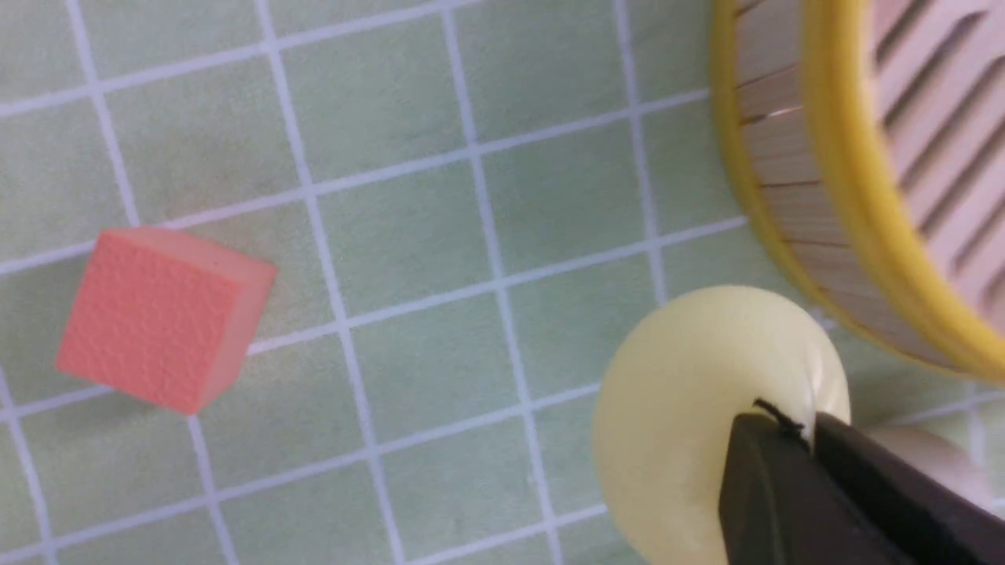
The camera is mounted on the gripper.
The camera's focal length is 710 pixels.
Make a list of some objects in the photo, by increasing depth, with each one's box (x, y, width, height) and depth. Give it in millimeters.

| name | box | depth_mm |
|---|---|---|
| yellow round basket | [712, 0, 293, 383] | 149 |
| red cube block | [57, 228, 219, 186] | 168 |

